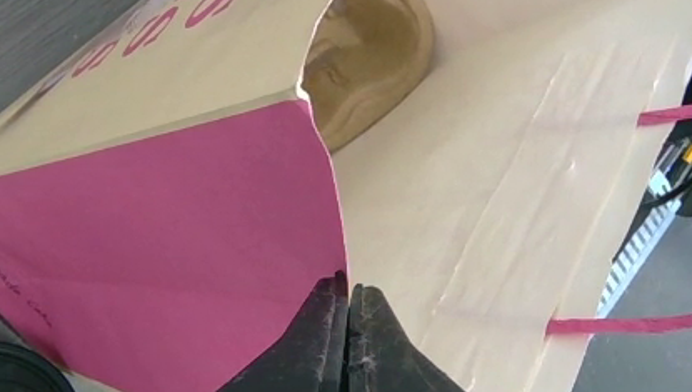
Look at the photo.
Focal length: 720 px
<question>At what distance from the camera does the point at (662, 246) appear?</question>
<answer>59.0 cm</answer>
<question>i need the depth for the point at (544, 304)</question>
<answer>21.9 cm</answer>
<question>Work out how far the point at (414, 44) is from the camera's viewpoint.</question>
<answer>34.9 cm</answer>
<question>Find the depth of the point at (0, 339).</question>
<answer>36.5 cm</answer>
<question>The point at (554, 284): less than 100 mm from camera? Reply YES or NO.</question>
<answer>NO</answer>
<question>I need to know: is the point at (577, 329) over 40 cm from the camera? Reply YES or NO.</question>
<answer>NO</answer>
